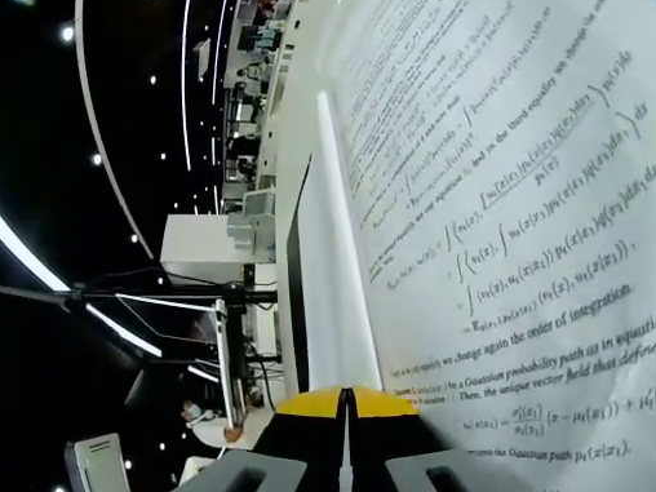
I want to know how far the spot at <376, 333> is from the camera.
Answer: roughly 10.8 centimetres
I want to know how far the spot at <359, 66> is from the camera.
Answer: roughly 13.3 centimetres
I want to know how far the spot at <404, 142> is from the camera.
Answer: roughly 9.2 centimetres
